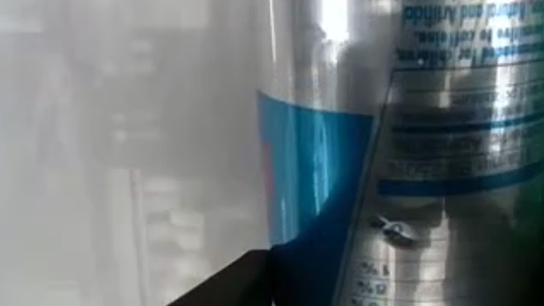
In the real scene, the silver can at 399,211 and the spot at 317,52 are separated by 1.0 in, point to point.
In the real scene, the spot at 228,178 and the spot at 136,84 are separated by 1.1 in, point to point.
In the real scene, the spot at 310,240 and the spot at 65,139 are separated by 2.5 in, point to point.
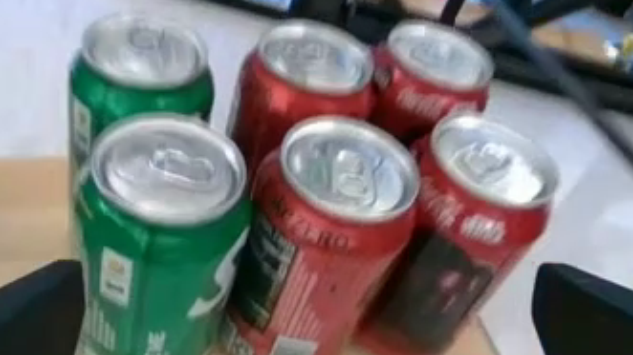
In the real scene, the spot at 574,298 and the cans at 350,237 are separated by 5.1 in, point to point.
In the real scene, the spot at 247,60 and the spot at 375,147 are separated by 3.1 in, point to point.
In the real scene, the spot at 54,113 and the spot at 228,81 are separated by 6.1 in, point to point.
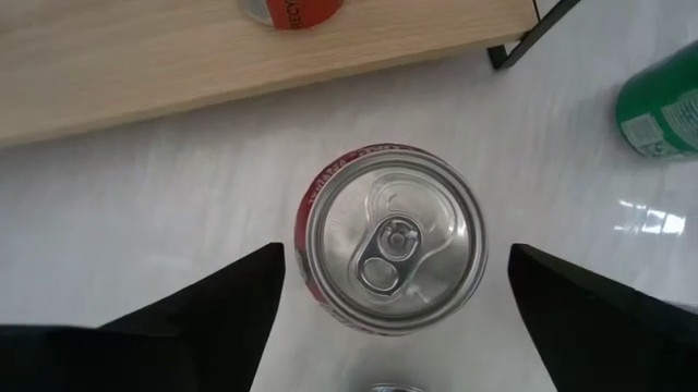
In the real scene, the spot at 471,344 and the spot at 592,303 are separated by 6.5 in, point to point.
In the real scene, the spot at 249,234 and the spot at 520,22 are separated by 7.7 in, point to point.
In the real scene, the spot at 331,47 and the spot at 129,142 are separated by 5.7 in, point to point.
